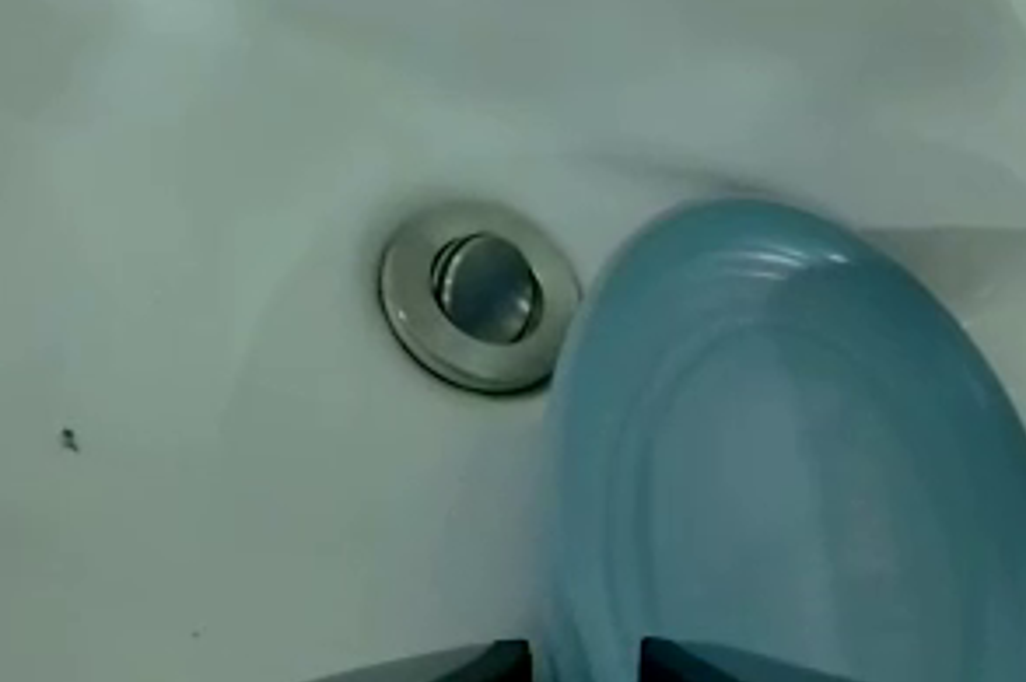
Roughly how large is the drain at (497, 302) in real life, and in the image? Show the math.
Actual size ≈ 5.4 cm
Edges: (384, 262), (565, 327)
Size in pixels = √((565 - 384)² + (327 - 262)²) = 192 px
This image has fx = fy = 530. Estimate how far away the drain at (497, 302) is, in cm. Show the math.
Distance = focal length · actual size / size in pixels = 530 · 5.4 / 192 = 14.9 cm
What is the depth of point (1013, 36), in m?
0.145
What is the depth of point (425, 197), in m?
0.149
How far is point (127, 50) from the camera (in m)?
0.113
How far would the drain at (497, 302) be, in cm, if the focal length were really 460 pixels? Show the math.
Distance = focal length · actual size / size in pixels = 460 · 5.4 / 192 = 12.9 cm
